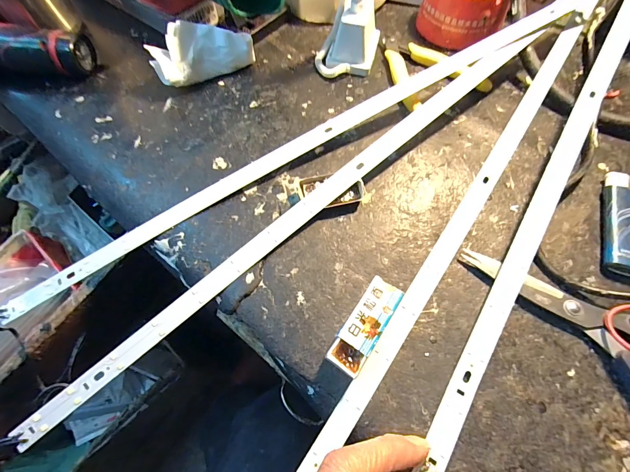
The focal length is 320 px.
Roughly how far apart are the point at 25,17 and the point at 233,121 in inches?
10.27

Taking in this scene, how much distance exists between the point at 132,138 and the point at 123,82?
8.2 centimetres

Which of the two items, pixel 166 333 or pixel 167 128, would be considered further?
pixel 167 128

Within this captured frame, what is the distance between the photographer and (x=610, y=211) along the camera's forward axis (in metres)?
0.232

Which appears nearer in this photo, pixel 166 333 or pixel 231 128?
pixel 166 333

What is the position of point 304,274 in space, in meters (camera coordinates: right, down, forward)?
(-0.007, 0.027, 0.225)

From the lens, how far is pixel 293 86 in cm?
30.9

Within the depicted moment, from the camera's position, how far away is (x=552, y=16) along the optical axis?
286 mm

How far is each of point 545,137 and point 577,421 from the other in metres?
0.219

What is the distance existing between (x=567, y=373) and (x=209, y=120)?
332 millimetres

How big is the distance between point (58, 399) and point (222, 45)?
0.316 metres

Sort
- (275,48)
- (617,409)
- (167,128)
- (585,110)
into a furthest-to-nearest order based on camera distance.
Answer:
1. (275,48)
2. (167,128)
3. (585,110)
4. (617,409)

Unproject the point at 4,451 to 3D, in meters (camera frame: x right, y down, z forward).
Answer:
(-0.360, 0.250, 0.367)

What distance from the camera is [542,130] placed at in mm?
278

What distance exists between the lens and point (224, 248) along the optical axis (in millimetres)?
236

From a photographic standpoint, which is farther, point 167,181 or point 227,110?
point 227,110

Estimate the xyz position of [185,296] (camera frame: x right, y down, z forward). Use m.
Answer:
(-0.090, 0.042, 0.221)

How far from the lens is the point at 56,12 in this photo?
0.344 meters

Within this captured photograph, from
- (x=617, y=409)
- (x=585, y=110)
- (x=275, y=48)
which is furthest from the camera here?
(x=275, y=48)

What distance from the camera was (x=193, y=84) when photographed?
12.33 inches

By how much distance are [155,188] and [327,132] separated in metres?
0.152

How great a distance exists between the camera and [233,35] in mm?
299

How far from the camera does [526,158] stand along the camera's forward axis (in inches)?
10.49
